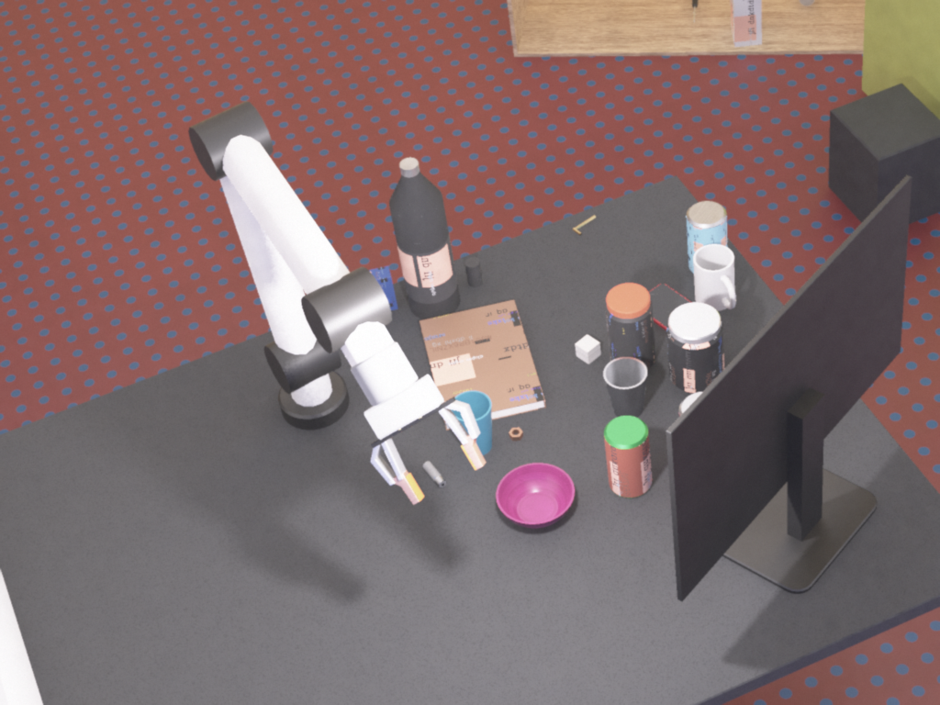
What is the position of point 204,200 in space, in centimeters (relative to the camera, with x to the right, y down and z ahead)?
(-64.4, -36.8, 451.3)

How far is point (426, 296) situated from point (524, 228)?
121.9 centimetres

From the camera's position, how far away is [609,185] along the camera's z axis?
437.2 centimetres

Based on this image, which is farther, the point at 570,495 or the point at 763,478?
the point at 570,495

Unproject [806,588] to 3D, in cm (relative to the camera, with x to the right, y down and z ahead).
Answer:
(48.3, 33.9, 267.5)

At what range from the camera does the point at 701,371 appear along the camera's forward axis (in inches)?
115.34

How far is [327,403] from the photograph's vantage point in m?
3.01

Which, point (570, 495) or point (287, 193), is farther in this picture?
point (570, 495)

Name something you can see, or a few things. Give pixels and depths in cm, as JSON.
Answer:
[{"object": "can", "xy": [628, 456], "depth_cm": 276.7}]

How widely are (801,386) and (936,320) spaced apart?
1.49m

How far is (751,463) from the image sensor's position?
8.304ft

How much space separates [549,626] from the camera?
269.4cm

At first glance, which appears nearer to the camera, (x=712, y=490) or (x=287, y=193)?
(x=712, y=490)

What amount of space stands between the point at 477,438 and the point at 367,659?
1.329ft

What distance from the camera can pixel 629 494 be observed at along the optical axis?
2.83m

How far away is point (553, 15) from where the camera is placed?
4848 mm

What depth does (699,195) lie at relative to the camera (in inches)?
169.77

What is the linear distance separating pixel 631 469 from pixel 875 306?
1.428 feet
